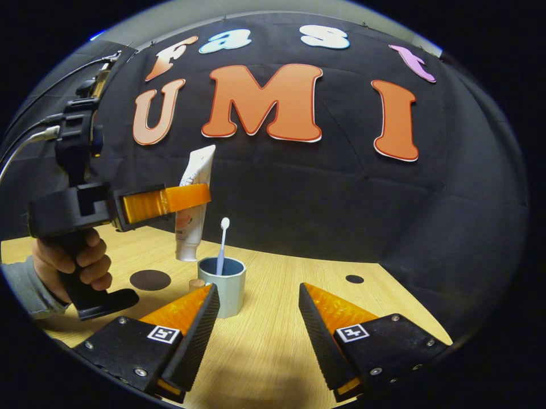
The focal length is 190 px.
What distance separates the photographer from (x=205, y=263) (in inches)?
10.22

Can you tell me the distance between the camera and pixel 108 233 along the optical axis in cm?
45.8

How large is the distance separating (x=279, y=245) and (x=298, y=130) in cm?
37.8

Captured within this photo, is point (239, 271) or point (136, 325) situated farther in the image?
point (239, 271)

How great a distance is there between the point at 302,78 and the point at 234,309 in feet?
2.070

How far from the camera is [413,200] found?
42.8cm

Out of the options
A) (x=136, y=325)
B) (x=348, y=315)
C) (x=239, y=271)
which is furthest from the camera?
(x=239, y=271)

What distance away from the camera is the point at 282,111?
0.431 meters

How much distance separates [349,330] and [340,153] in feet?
1.512

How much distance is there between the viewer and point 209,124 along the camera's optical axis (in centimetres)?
47.5

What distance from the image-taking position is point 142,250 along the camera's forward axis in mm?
412

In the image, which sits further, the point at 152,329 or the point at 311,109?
the point at 311,109

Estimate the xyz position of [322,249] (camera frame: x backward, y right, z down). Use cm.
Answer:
(-52.5, 15.1, 15.4)

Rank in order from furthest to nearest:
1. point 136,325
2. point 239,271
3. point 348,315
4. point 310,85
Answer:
point 310,85, point 239,271, point 348,315, point 136,325

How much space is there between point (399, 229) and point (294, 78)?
0.588 m

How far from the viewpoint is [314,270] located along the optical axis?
0.450m

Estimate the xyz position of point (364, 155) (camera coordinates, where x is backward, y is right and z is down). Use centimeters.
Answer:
(-43.1, 24.7, -14.9)

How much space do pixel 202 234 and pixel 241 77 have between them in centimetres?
60.0

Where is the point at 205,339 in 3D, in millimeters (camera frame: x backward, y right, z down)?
(-80, -41, 100)

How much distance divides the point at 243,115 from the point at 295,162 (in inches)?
8.38

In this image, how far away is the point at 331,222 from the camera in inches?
19.58

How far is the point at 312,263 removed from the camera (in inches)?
19.52

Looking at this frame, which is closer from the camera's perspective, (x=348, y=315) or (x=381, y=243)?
(x=348, y=315)
